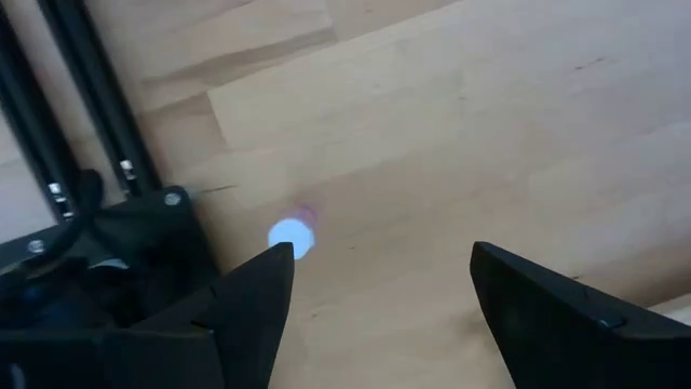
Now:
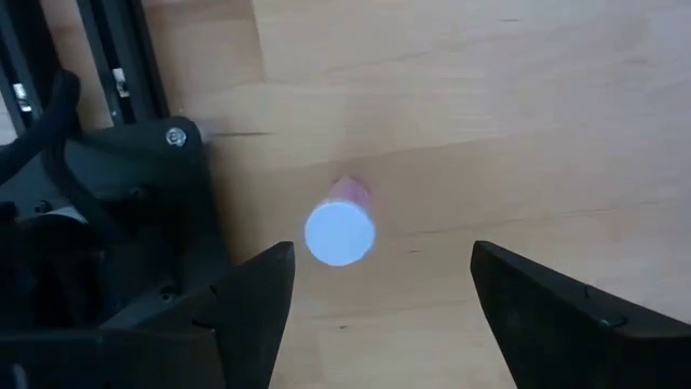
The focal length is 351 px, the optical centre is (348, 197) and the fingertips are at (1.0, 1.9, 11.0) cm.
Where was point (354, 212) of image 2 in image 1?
[299, 228]
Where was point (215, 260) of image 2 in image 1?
[210, 279]
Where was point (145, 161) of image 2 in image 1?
[152, 220]
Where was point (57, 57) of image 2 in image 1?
[75, 162]
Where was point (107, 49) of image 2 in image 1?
[116, 148]
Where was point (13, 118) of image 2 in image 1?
[51, 208]
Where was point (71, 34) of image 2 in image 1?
[88, 143]
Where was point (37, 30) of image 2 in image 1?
[63, 146]
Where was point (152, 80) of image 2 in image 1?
[148, 164]
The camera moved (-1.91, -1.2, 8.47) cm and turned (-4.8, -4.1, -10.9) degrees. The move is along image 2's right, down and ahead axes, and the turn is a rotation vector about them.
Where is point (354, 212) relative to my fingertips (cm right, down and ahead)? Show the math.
In image 1: (299, 228)
Lens distortion: small
Corrected for the turn = (299, 228) rotated by (4.8, 4.1, 10.9) degrees = (322, 191)
Parallax in x = 322 − 354 = -32 px
Pixels from centre = 322 − 348 = -26 px
Depth = (focal length × move right − pixels from centre × move ahead) / parallax = (351 × (-1.91) − (-26) × 8.47) / (-32) = (-670.41 − (-220.22)) / (-32) = -450.19 / (-32) = 14.1 cm
Right of the camera = (x − centre x) × depth / focal length = (354 − 348) × 14.1 / 351 = 0.2 cm
Down from the camera = (y − centre y) × depth / focal length = (212 − 197) × 14.1 / 351 = 0.6 cm
Offset = (right, down, depth) − fingertips = (0.2, 0.6, 14.1) − (1.0, 1.9, 11.0) = (-0.8, -1.3, 3.1) cm
Between the fingers? no
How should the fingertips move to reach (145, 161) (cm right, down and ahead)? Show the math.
In image 1: (152, 220)
Lens distortion: small
Corrected for the turn = (152, 220) rotated by (4.8, 4.1, 10.9) degrees = (185, 157)
Parallax in x = 185 − 145 = 40 px
Pixels from centre = 185 − 348 = -163 px
Depth = (focal length × move right − pixels from centre × move ahead) / parallax = (351 × (-1.91) − (-163) × 8.47) / 40 = (-670.41 − (-1380.61)) / 40 = 710.2 / 40 = 17.8 cm
Right of the camera = (x − centre x) × depth / focal length = (145 − 348) × 17.8 / 351 = -10.3 cm
Down from the camera = (y − centre y) × depth / focal length = (161 − 197) × 17.8 / 351 = -1.8 cm
Offset = (right, down, depth) − fingertips = (-10.3, -1.8, 17.8) − (1.0, 1.9, 11.0) = (-11.3, -3.7, 6.8) cm
Between the fingers? no
